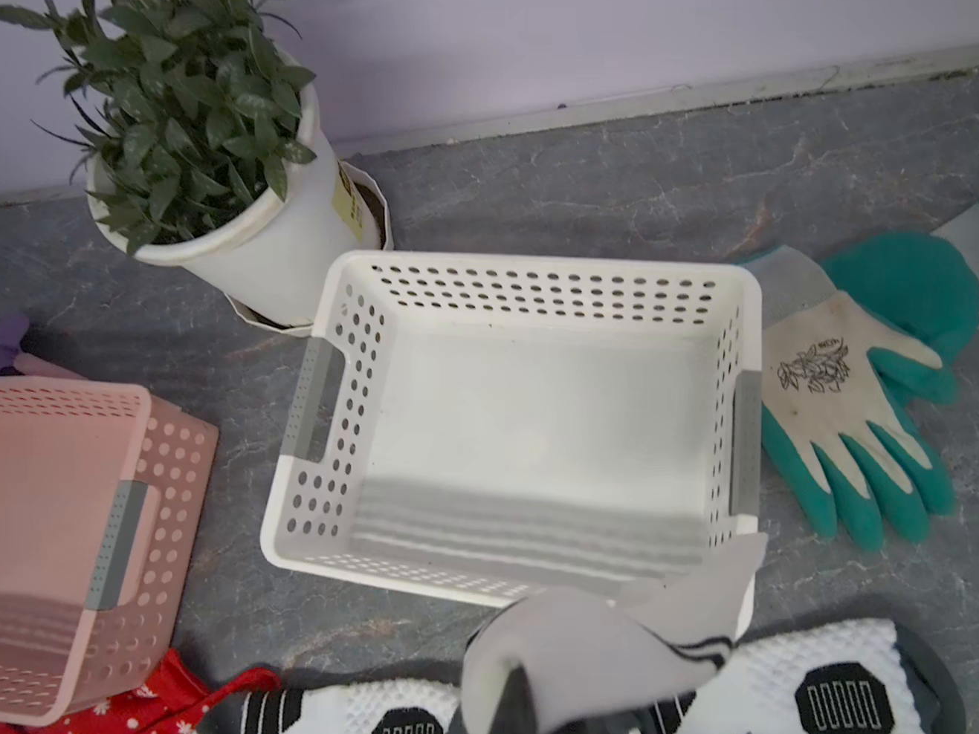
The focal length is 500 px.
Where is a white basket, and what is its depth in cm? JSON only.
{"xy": [536, 446], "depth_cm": 37.9}
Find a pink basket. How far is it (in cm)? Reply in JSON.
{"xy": [1, 604], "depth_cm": 42.2}
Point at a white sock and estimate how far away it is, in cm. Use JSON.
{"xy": [818, 721], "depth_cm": 30.7}
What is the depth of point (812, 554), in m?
0.338
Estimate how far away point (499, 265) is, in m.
0.345
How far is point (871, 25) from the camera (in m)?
0.393
